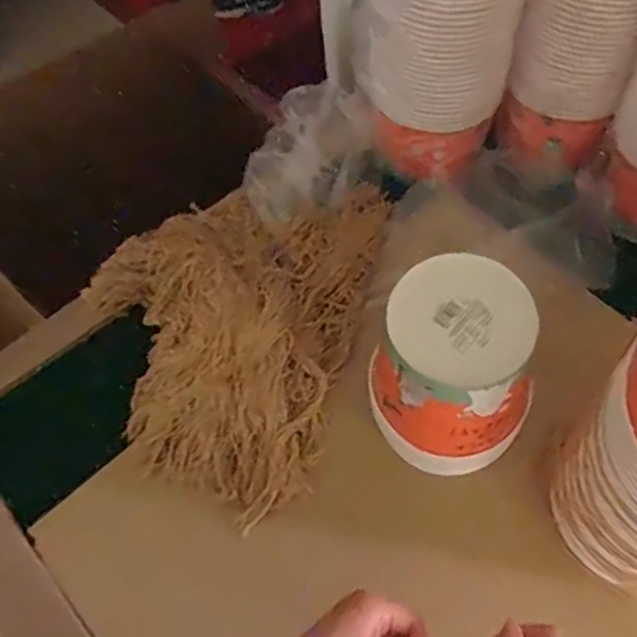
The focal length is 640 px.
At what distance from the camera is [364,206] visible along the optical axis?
795 mm

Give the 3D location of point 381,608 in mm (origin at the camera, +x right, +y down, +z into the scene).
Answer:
(48, 202, 472)

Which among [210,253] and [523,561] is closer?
[523,561]

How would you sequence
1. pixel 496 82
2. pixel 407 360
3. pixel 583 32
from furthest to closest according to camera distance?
1. pixel 496 82
2. pixel 583 32
3. pixel 407 360

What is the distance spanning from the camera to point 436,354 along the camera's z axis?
1.745 ft

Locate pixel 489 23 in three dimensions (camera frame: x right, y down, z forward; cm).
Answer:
(17.4, -30.3, 61.1)

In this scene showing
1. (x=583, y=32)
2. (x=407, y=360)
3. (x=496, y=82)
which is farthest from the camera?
(x=496, y=82)

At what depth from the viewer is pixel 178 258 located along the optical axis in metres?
0.734

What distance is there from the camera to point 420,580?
66.7cm

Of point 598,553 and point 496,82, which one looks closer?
point 598,553

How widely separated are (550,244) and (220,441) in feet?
1.341

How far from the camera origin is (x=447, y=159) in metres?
0.768

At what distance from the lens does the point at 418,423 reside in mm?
577

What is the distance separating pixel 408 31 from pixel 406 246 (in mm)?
244

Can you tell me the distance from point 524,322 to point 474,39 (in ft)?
1.043

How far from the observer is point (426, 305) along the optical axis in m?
0.549

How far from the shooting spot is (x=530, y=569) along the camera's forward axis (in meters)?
0.624

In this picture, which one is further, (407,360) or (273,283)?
(273,283)

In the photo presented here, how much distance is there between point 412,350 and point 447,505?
0.732 ft

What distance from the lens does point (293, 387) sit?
2.213 ft

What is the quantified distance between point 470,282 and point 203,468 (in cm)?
32.0

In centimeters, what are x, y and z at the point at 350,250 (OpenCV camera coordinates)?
(4.0, -8.0, 74.3)

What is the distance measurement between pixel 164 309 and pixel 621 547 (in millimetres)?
489
